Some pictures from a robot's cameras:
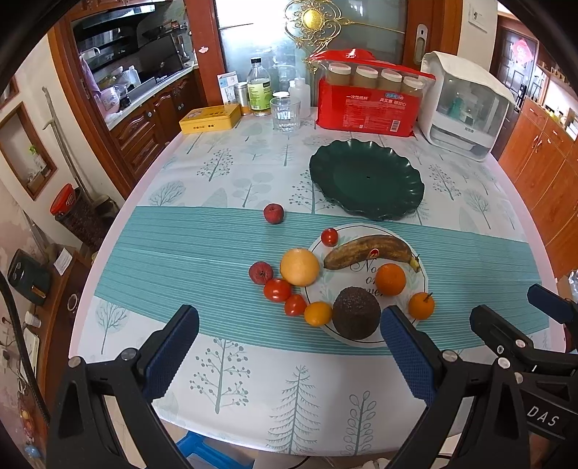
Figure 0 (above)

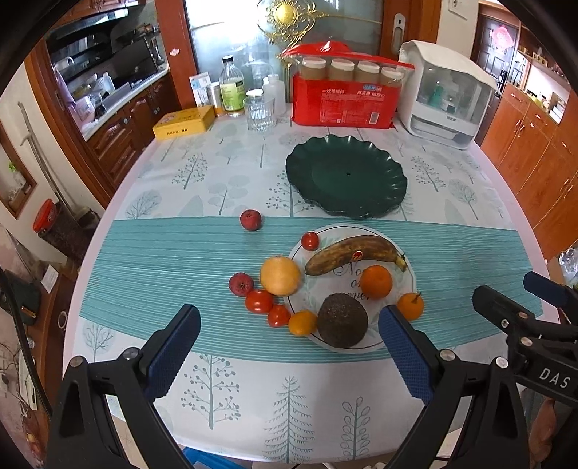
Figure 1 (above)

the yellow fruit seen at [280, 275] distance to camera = 0.268 metres
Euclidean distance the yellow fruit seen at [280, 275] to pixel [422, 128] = 0.605 metres
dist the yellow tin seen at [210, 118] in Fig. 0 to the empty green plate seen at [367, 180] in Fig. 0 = 0.480 metres
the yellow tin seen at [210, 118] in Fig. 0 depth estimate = 0.576 metres
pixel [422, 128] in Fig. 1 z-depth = 0.524 metres
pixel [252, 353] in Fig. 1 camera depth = 0.255 metres
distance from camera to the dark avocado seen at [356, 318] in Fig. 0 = 0.239 metres
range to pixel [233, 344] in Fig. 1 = 0.261 metres
